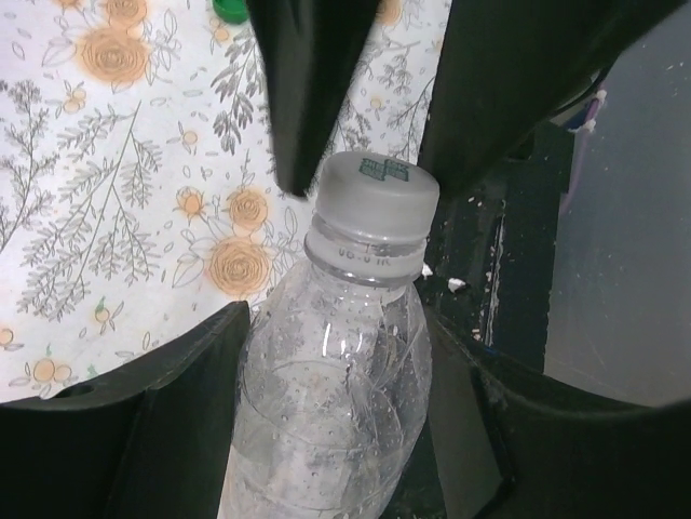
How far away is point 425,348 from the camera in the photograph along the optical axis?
0.12 meters

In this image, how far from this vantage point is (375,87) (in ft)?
1.14

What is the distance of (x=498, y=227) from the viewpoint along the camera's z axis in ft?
1.16

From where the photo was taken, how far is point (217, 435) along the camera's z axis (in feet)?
0.37

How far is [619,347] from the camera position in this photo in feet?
1.19

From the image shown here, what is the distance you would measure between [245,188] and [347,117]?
0.333 ft

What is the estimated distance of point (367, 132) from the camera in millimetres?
336

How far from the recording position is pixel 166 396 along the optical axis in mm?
80

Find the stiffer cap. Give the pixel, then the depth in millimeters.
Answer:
(373, 199), 94 millimeters

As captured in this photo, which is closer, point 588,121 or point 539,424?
point 539,424

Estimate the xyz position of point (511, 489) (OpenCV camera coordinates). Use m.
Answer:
(0.029, 0.038, 0.071)

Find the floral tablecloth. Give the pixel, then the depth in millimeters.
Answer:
[120, 184], 277 millimeters

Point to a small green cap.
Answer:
[229, 10]

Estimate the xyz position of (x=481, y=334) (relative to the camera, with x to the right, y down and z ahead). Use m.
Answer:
(0.113, 0.056, 0.331)

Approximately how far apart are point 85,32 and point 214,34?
0.285 feet

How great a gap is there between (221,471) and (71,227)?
0.702 ft

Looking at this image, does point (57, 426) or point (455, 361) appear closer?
point (57, 426)

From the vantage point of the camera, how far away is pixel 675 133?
44.0cm

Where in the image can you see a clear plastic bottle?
(336, 411)

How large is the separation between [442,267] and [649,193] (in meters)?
0.25
